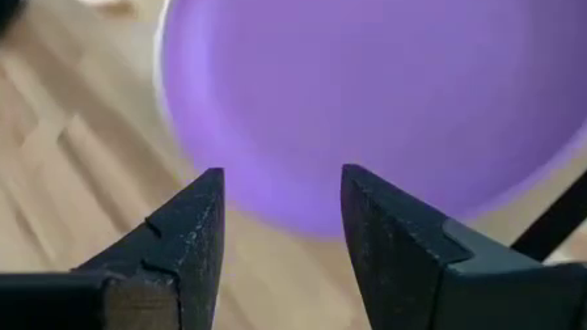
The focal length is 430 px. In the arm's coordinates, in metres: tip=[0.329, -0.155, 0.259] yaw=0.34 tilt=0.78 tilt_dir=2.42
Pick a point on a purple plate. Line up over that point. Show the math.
Purple plate: at (400, 38)
Where the gripper would land: (402, 224)
Gap right in the image ≈ 0.027 m
Gap up in the image ≈ 0.076 m
Image right, in the arm's axes = (cos(yaw), sin(yaw)) = (cos(0.34), sin(0.34)) = (0.943, 0.333)
Image up, in the arm's axes = (-sin(yaw), cos(yaw)) = (-0.333, 0.943)
Move = gap right · image right + gap up · image up = 0.027 · (0.943, 0.333) + 0.076 · (-0.333, 0.943) = (0.000, 0.081) m
New position = tip + move = (0.329, -0.155) + (0.000, 0.081) = (0.329, -0.074) m
Distance to move = √(0.000² + 0.081²) = 0.081 m
Already lined up (within 0.02 m)? 0.081 ≥ 0.02, so no
